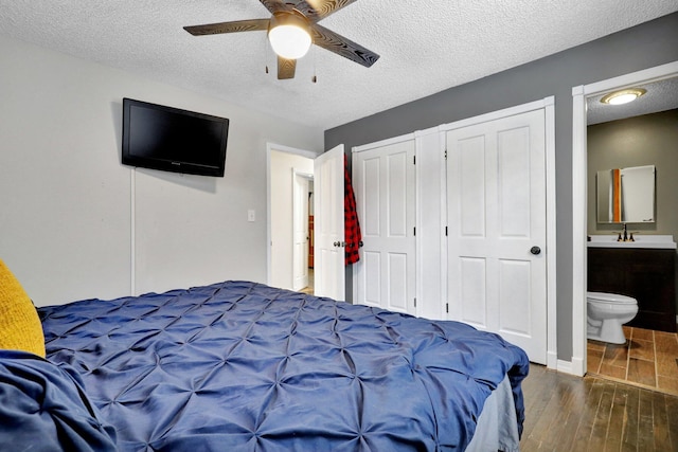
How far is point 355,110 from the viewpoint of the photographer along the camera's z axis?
3.43m

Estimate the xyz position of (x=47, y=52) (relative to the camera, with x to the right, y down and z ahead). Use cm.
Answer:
(-209, -124, 221)

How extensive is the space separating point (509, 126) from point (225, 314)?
2530mm

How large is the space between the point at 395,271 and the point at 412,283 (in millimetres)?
232

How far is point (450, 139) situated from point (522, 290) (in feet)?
4.76

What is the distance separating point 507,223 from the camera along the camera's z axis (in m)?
2.54

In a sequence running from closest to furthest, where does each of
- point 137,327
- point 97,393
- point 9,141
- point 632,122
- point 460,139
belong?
1. point 97,393
2. point 137,327
3. point 9,141
4. point 460,139
5. point 632,122

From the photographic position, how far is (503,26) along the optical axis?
1.99 meters

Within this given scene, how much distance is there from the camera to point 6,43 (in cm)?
207

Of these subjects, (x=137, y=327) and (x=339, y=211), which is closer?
(x=137, y=327)

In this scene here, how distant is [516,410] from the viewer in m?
1.27

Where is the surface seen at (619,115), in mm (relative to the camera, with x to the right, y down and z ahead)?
(3076, -1210, 3385)

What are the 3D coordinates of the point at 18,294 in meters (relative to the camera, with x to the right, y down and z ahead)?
(-0.92, 0.20, 0.88)

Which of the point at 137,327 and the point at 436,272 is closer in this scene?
the point at 137,327

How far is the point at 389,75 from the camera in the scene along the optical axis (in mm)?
2635

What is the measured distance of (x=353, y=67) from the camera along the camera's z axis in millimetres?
2494

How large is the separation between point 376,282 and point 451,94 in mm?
2070

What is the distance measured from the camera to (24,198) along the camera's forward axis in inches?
82.9

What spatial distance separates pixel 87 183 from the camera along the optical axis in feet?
7.73

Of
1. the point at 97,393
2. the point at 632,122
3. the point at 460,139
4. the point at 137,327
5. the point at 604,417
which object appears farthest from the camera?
the point at 632,122

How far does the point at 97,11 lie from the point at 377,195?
2671 mm

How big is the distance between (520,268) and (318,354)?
210cm

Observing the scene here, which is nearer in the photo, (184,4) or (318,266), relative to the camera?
(184,4)
